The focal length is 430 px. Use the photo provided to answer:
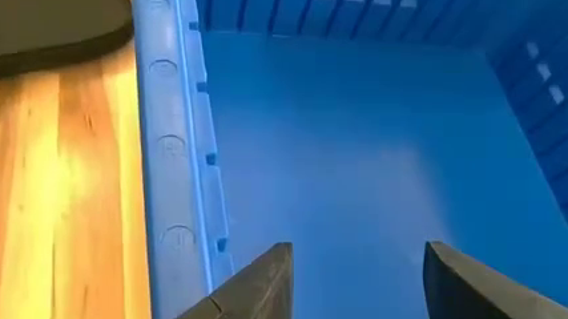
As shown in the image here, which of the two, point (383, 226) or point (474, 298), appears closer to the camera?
point (474, 298)

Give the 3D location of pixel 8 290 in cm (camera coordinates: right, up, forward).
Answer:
(-17.4, -8.3, 28.3)

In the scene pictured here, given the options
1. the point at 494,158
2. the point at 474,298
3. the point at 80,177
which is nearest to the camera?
the point at 474,298

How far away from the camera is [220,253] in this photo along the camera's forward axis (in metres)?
0.136

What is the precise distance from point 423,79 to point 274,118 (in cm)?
19.1

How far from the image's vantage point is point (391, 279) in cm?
34.6

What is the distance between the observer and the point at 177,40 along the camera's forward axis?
0.169m

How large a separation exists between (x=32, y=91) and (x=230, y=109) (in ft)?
0.507

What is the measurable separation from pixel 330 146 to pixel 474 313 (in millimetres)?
330

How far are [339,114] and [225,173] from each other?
13.3cm

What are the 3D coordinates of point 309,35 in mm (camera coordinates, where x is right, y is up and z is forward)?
(28, 131, 467)

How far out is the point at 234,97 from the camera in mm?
404

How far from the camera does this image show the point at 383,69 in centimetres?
47.1

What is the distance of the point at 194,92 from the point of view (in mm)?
162

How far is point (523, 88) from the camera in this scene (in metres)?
0.487

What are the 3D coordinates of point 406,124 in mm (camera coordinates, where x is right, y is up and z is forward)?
(127, 36, 440)

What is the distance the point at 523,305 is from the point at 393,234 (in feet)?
1.023

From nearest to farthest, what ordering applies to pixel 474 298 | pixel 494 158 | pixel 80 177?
1. pixel 474 298
2. pixel 80 177
3. pixel 494 158

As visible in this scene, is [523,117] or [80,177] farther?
[523,117]

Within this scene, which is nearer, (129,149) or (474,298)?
(474,298)

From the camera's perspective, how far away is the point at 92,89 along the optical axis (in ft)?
1.241

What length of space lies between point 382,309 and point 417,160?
157 millimetres

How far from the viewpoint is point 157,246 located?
5.08 inches
